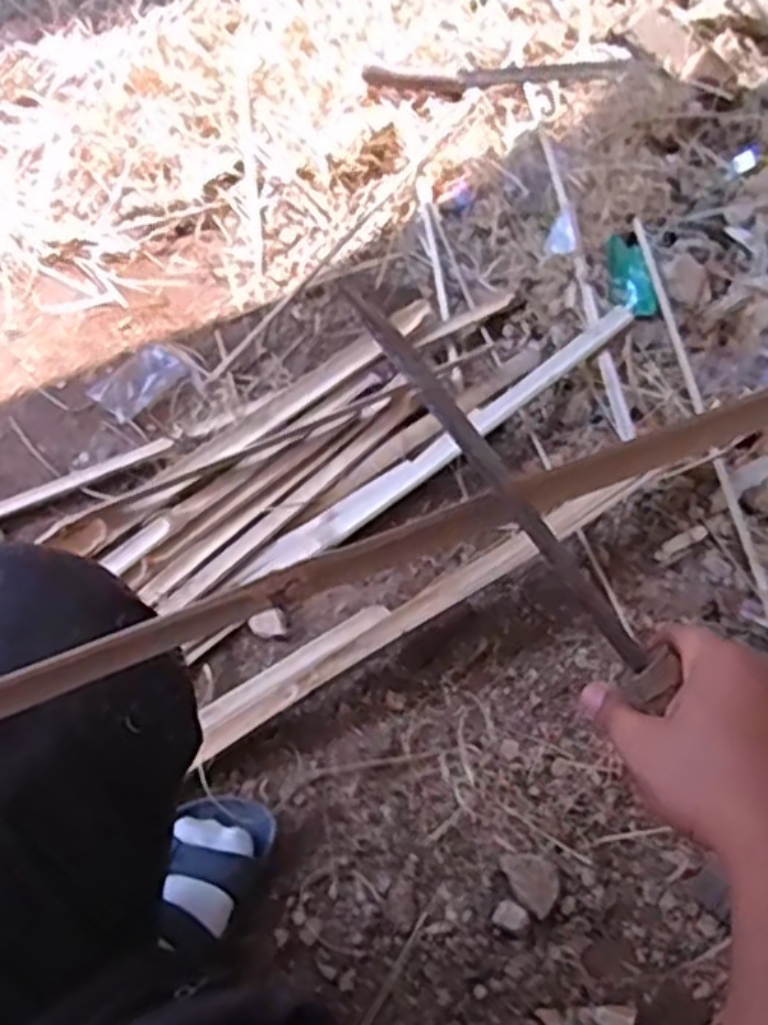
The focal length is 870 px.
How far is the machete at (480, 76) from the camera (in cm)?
119.8
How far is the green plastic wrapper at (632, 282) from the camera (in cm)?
107.6
